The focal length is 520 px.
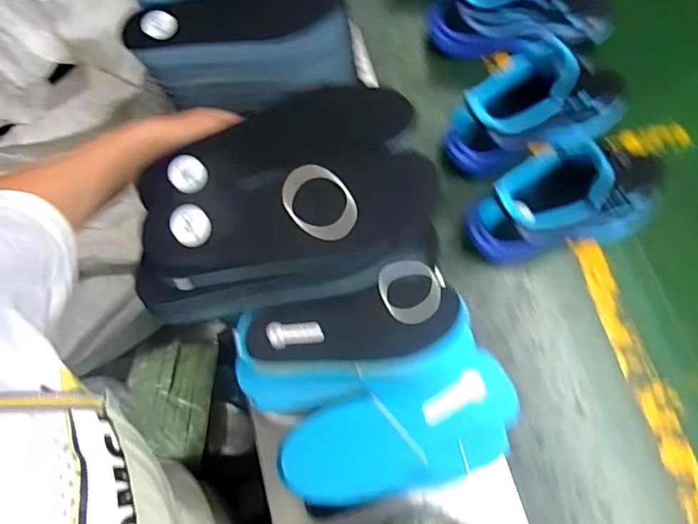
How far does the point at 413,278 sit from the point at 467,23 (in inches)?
15.20

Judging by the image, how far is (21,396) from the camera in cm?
25.0

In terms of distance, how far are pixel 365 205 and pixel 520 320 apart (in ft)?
0.94

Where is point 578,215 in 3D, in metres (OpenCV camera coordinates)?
(0.233, -0.047, 0.532)

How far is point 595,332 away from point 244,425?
0.59 m

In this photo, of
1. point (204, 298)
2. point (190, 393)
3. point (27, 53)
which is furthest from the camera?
point (190, 393)

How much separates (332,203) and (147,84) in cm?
42.8

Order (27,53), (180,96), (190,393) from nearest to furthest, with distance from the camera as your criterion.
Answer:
(180,96)
(27,53)
(190,393)

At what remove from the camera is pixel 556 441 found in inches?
21.28

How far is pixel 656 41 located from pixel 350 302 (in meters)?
0.70

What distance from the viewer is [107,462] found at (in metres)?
0.26

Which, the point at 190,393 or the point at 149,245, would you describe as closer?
the point at 149,245

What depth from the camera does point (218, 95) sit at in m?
0.56

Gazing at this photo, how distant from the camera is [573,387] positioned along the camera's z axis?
1.842 feet

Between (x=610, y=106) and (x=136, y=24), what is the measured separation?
21.03 inches

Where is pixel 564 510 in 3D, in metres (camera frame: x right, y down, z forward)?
(0.215, 0.247, 0.521)

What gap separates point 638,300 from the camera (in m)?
0.60

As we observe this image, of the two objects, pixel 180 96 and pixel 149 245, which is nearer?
pixel 149 245

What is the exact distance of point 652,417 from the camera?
1.788ft

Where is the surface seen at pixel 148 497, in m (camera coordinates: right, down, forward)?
(-0.103, 0.121, 0.268)

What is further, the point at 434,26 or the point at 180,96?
the point at 434,26

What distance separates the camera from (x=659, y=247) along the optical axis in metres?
0.61

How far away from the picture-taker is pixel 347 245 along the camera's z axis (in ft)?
1.27
